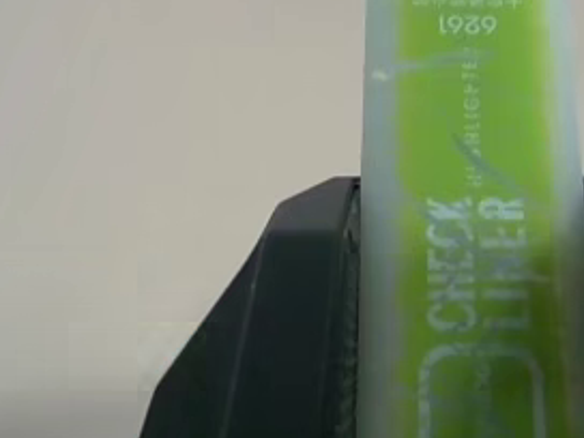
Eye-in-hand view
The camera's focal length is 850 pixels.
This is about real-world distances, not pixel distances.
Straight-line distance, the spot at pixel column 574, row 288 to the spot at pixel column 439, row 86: 27 mm.
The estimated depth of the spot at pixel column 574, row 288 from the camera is 79 mm.
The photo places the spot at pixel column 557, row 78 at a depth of 93 mm.
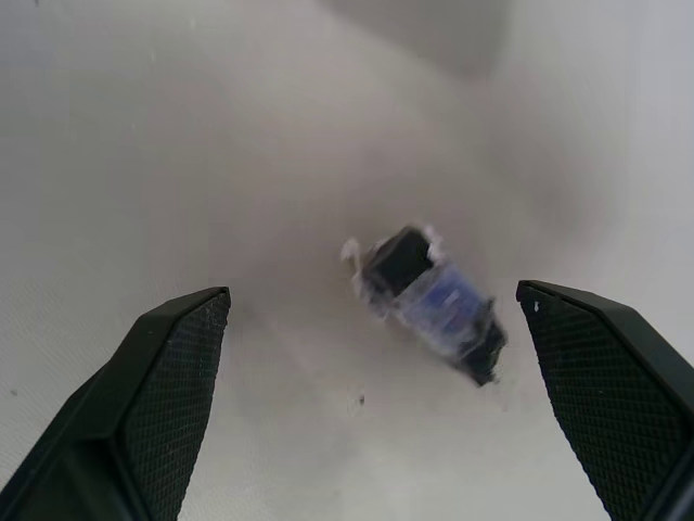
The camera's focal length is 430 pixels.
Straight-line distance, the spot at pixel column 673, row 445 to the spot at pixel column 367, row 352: 61 mm.
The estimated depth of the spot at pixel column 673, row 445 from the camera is 59 mm.
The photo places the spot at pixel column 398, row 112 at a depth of 113 mm.
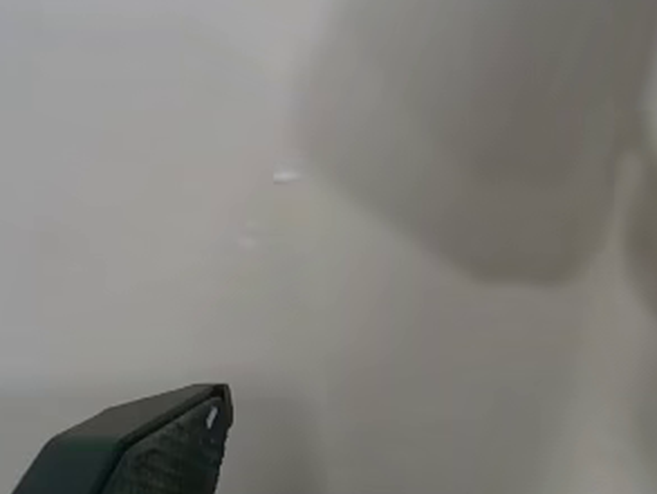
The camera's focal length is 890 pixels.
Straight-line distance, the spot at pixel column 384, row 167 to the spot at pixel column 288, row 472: 51 mm.
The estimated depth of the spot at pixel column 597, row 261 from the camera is 120 mm.
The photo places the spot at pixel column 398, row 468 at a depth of 107 mm.
